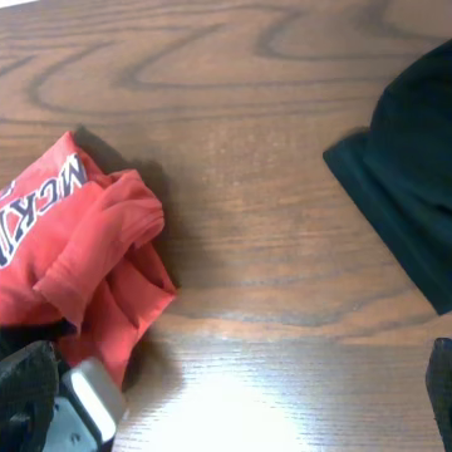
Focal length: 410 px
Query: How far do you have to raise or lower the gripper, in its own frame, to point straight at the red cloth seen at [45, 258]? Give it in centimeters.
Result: down by 7.8 cm
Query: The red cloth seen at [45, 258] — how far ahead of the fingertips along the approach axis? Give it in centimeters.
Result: 19.3 cm
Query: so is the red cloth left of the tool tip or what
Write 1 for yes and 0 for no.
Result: 1
